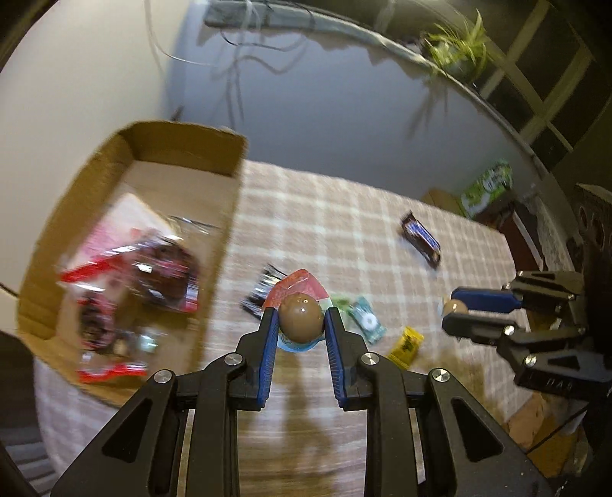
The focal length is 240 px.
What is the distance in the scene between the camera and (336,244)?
10.40 inches

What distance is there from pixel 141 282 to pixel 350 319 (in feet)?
0.614

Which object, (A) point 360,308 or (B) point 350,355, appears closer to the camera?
(B) point 350,355

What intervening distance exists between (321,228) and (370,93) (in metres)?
0.514

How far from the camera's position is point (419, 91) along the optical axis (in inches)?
19.44

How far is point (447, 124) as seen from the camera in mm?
574

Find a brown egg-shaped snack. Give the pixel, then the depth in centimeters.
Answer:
(300, 316), 11.5 centimeters

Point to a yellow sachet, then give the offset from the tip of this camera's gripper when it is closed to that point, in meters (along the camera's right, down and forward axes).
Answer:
[406, 344], offset (0.113, 0.062, 0.092)

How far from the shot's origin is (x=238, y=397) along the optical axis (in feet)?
0.213

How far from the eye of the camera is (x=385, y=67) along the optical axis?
1.457 ft

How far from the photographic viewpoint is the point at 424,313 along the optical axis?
0.840 ft

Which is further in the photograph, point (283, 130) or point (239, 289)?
point (283, 130)

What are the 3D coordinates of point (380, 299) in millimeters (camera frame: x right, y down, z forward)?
(88, 49, 248)

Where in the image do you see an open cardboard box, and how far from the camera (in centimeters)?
(225, 229), 23.2 centimeters

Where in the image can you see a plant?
(457, 50)

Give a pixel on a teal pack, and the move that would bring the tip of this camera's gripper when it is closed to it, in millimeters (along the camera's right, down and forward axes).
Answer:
[367, 319], offset (68, 31, 96)

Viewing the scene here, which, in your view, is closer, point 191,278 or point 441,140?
point 191,278

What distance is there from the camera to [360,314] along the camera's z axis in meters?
0.228

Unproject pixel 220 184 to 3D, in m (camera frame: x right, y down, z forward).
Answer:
(-0.094, -0.082, 0.254)

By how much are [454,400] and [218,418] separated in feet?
0.241

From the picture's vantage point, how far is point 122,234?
0.482 feet

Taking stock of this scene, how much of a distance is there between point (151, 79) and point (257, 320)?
1.598 feet

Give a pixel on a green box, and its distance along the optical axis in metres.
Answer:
(488, 187), 0.704 metres
